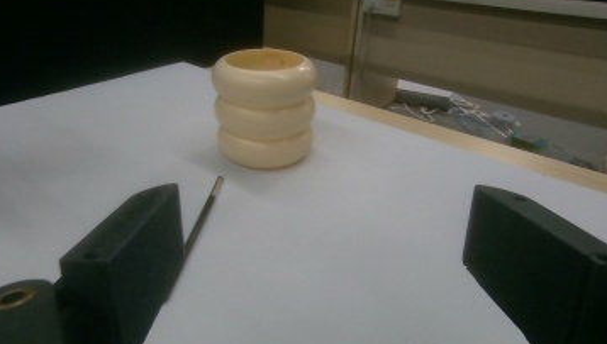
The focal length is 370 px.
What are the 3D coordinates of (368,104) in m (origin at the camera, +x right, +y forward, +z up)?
(0.386, 2.215, 0.403)

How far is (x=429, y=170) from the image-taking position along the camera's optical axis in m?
0.395

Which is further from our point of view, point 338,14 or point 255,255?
point 338,14

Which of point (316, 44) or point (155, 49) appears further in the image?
point (316, 44)

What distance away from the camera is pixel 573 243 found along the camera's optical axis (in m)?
0.072

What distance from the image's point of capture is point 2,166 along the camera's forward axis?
0.354m

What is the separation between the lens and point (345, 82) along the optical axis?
198.1 centimetres

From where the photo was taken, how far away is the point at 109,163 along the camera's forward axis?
14.67 inches

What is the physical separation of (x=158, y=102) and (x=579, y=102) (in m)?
1.603

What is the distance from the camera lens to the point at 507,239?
8.8cm

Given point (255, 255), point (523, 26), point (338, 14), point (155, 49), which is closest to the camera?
point (255, 255)

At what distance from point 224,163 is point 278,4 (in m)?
1.885

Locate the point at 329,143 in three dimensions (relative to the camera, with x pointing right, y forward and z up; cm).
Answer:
(3.0, 43.5, 3.4)

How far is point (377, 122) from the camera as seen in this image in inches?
19.40

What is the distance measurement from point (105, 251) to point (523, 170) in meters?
0.437

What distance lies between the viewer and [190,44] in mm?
1305

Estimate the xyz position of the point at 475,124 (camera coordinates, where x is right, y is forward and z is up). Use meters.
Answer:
(1.037, 2.265, 0.286)

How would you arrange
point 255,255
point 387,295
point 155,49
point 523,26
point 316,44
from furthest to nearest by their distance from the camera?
point 316,44 > point 523,26 > point 155,49 > point 255,255 > point 387,295

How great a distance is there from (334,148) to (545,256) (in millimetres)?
351

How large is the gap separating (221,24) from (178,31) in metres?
0.190

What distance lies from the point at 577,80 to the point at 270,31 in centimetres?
149.7

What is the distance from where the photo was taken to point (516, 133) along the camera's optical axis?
2.176 meters

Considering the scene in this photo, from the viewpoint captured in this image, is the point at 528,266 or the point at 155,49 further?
the point at 155,49
